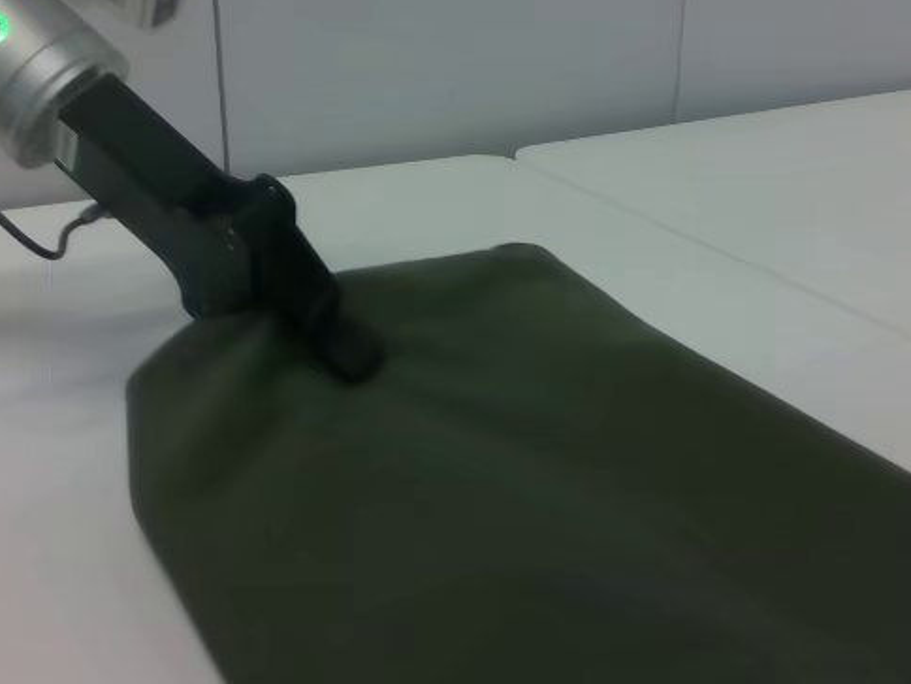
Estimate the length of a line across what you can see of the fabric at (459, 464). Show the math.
Physical size ≈ 27.5 cm
Edge pixels: (132, 464), (889, 464)
Apparent size = 889 - 132 = 757 px
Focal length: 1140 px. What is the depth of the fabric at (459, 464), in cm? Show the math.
Distance from the camera = focal length × physical size / apparent size = 1140 × 27.5 / 757 = 41.4 cm
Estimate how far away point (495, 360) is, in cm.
49.3
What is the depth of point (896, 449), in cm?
43.1
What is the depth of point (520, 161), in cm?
84.4
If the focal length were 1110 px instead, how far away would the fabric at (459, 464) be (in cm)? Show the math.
Distance from the camera = focal length × physical size / apparent size = 1110 × 27.5 / 757 = 40.3 cm
